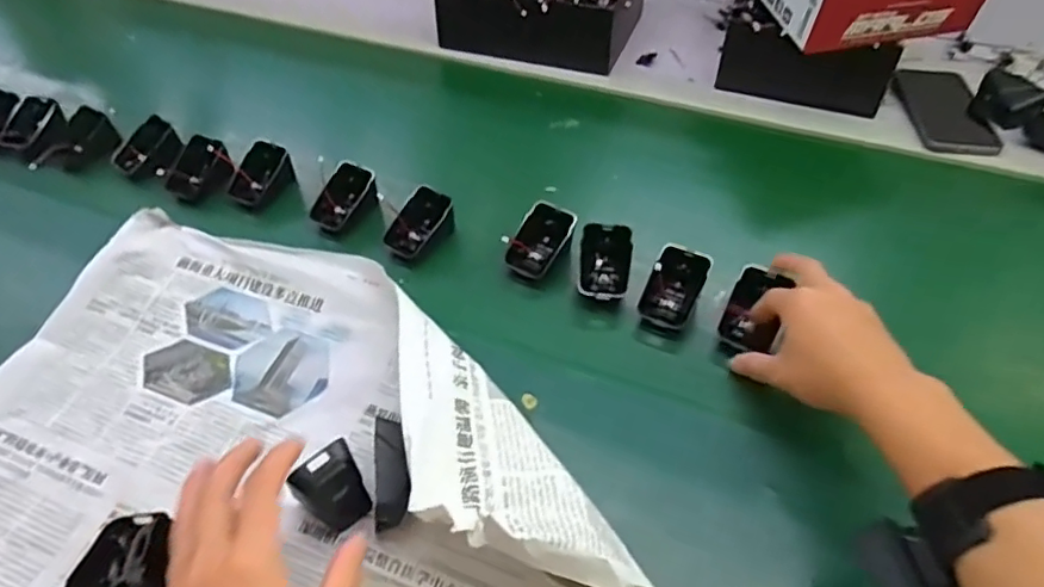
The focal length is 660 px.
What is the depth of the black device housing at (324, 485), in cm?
42.7
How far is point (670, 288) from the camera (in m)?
0.545
